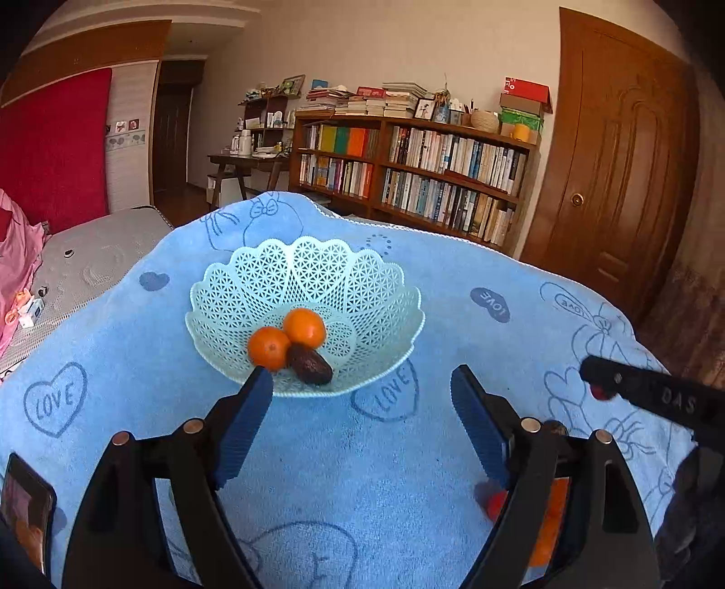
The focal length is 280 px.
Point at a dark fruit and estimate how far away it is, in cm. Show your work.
Pixel: (308, 364)
Edges: (297, 376), (319, 354)
Size in pixels = √((319 - 297)² + (376 - 354)²) = 31 px
True size ≈ 2.5 cm
Depth = focal length × true size / size in pixels = 280 × 2.5 / 31 = 22.6 cm
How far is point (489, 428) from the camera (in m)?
0.07
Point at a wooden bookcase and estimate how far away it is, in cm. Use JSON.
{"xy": [371, 207], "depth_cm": 159.9}
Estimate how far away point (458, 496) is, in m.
0.15
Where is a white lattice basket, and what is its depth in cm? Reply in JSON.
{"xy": [374, 317], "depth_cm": 29.4}
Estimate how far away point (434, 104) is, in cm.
115.5
